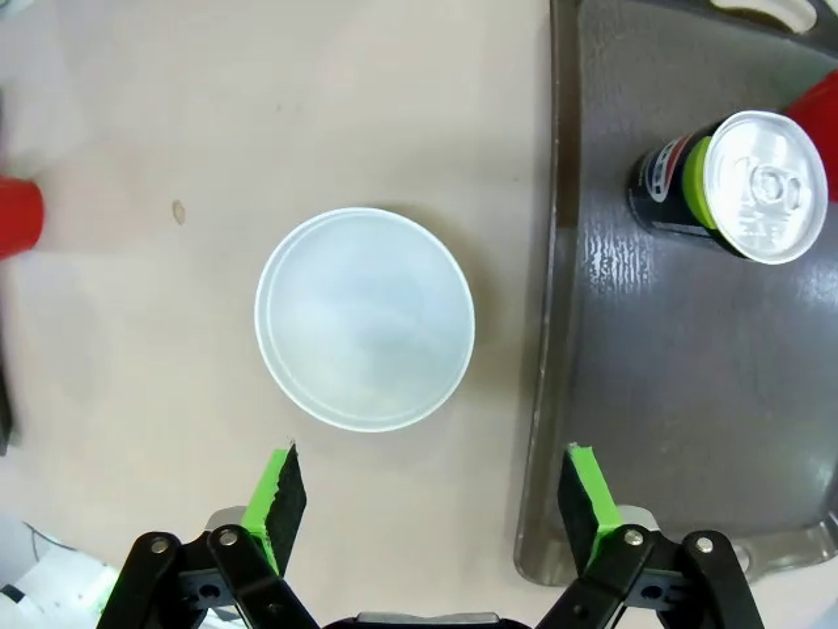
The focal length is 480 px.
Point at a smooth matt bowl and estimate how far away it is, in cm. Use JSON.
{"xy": [364, 308], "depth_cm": 27.9}
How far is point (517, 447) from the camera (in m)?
0.28
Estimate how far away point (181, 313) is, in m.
0.30
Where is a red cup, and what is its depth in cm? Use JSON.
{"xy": [21, 202], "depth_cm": 27.8}
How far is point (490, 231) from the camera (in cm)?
25.8
